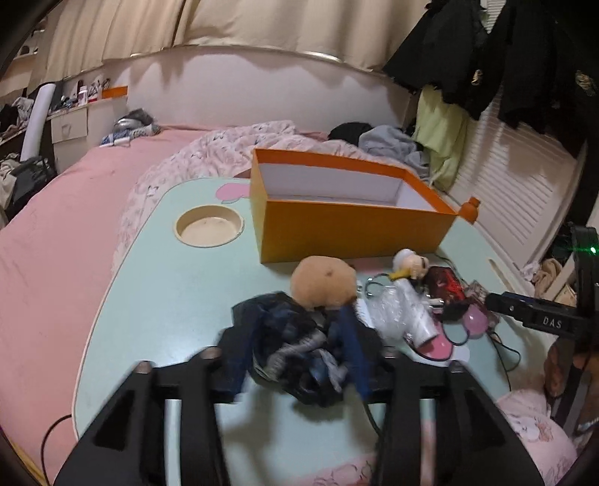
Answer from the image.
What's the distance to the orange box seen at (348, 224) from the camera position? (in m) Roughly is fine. The depth is 0.21 m.
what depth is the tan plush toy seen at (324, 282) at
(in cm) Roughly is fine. Roughly 16 cm.
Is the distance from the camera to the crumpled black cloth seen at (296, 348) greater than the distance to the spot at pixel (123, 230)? No
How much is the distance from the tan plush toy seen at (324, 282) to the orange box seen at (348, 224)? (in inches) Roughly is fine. Just about 3 in.
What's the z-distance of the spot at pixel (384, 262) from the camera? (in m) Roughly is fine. I'd say 0.25 m.
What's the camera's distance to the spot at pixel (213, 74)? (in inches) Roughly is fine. The spot at pixel (213, 74) sits about 41 in away.
